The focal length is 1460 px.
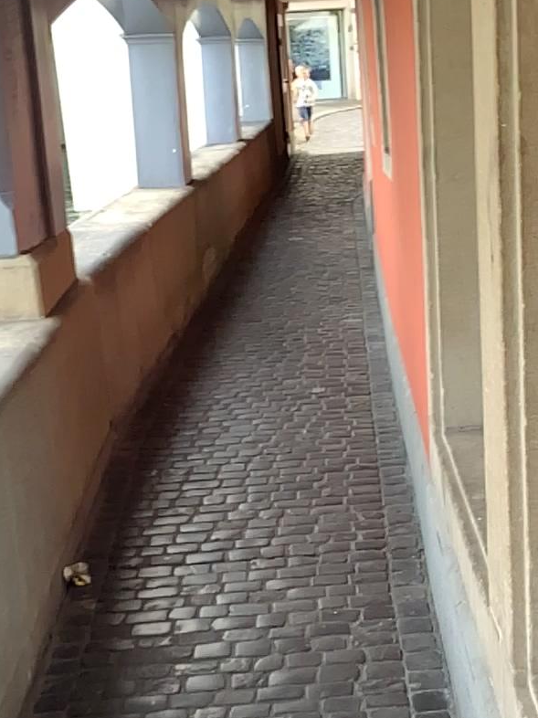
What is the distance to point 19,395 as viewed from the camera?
4.14 m

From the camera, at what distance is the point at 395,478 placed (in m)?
4.92

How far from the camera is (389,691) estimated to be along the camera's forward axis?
3.37 m

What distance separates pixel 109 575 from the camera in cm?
432

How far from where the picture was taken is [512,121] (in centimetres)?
203

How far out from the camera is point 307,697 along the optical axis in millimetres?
3359

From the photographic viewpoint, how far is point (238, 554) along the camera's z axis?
4.33 m

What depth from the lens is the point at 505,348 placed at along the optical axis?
2.11 metres
